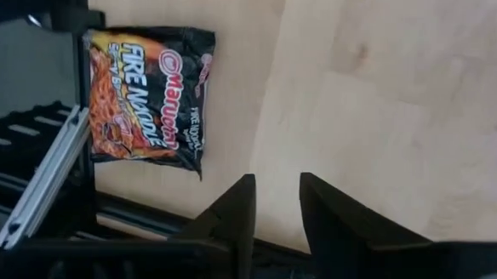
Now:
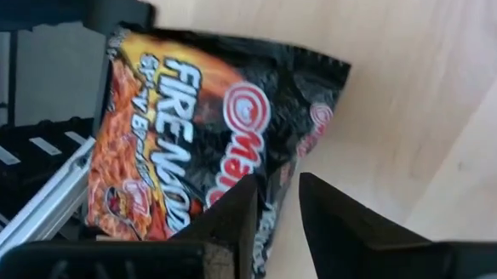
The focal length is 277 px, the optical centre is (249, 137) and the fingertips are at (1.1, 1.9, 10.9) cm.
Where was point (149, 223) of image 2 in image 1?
[132, 139]
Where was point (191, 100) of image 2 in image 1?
[142, 63]
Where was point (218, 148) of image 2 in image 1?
[161, 85]
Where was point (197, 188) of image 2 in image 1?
[155, 108]
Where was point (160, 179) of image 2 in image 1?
[134, 108]
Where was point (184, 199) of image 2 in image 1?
[149, 117]
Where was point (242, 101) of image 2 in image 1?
[167, 59]
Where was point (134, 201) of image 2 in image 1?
[121, 128]
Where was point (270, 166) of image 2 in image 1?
[189, 89]
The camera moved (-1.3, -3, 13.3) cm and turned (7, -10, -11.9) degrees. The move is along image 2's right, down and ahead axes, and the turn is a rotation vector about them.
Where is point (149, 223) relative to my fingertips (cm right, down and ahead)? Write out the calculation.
In image 1: (132, 139)
Lens distortion: small
Corrected for the turn = (132, 139) rotated by (-7, 10, 11.9) degrees = (184, 154)
Shift in y = 154 - 223 = -69 px
Pixels from centre = 154 - 137 = 17 px
Depth = (focal length * move down - pixels from centre * move ahead) / shift = (277 * (-3) - 17 * 13.3) / (-69) = (-831 - 226.1) / (-69) = -1057.1 / (-69) = 15.3 cm
Right of the camera = (x - centre x) * depth / focal length = (149 - 249) * 15.3 / 277 = -5.5 cm
Down from the camera = (y - centre y) * depth / focal length = (223 - 137) * 15.3 / 277 = 4.8 cm
Offset = (right, down, depth) - fingertips = (-5.5, 4.8, 15.3) - (1.1, 1.9, 10.9) = (-6.6, 2.9, 4.4) cm
Would the fingertips close on that exact spot? no
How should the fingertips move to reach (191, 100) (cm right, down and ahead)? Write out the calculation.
In image 1: (142, 63)
Lens distortion: small, but the shift is too small to rely on once the turn is undone
Estimated depth: about 12.3 cm
Right of the camera = (x - centre x) * depth / focal length = (191 - 249) * 12.3 / 277 = -2.6 cm
Down from the camera = (y - centre y) * depth / focal length = (100 - 137) * 12.3 / 277 = -1.6 cm
Offset = (right, down, depth) - fingertips = (-2.6, -1.6, 12.3) - (1.1, 1.9, 10.9) = (-3.7, -3.5, 1.4) cm
Would the fingertips close on that exact spot? no
